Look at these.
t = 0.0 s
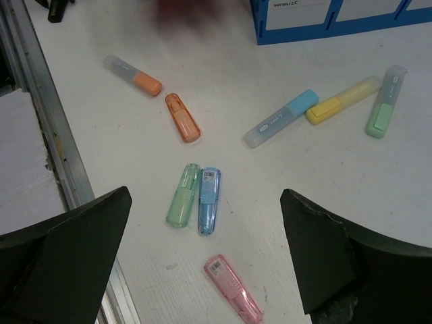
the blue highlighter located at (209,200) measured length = 8.5 centimetres
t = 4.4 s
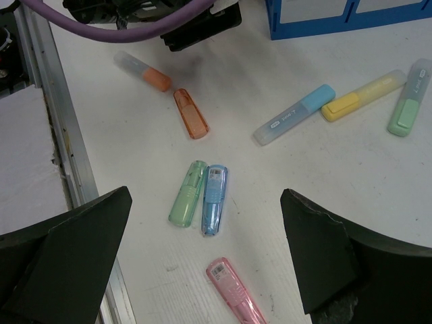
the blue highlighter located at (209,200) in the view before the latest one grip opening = 2.4 centimetres
